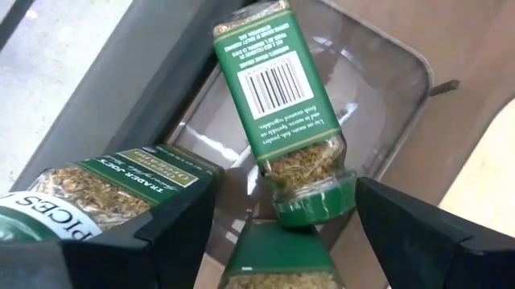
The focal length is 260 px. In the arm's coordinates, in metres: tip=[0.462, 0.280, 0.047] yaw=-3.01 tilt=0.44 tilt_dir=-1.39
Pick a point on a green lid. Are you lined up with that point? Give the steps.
Green lid: pixel (310, 209)
Where the gripper would land: (282, 190)
Offset right in the image ≈ 0.013 m
Offset up in the image ≈ -0.009 m
Image right, in the arm's axes = (cos(yaw), sin(yaw)) = (cos(-3.01), sin(-3.01)) = (-0.991, -0.131)
Image up, in the arm's axes = (-sin(yaw), cos(yaw)) = (0.131, -0.991)
Move = offset right · image right + offset up · image up = 0.013 · (-0.991, -0.131) + (-0.009) · (0.131, -0.991) = (-0.014, 0.007) m
Goal = tip + move = (0.462, 0.280) + (-0.014, 0.007) = (0.448, 0.287) m
Length of the move = √((-0.014)² + 0.007²) = 0.016 m
Lined up (within 0.02 m)? 0.016 < 0.02, so yes
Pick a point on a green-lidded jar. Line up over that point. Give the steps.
Green-lidded jar: pixel (295, 137)
Where the gripper would land: (282, 190)
Offset right in the image ≈ 0.006 m
Offset up in the image ≈ 0.023 m
Image right, in the arm's axes = (cos(yaw), sin(yaw)) = (cos(-3.01), sin(-3.01)) = (-0.991, -0.131)
Image up, in the arm's axes = (-sin(yaw), cos(yaw)) = (0.131, -0.991)
Move = offset right · image right + offset up · image up = 0.006 · (-0.991, -0.131) + 0.023 · (0.131, -0.991) = (-0.003, -0.024) m
Goal = tip + move = (0.462, 0.280) + (-0.003, -0.024) = (0.459, 0.256) m
Length of the move = √((-0.003)² + (-0.024)²) = 0.024 m
Lined up to begin with (within 0.02 m)? 0.024 ≥ 0.02, so no
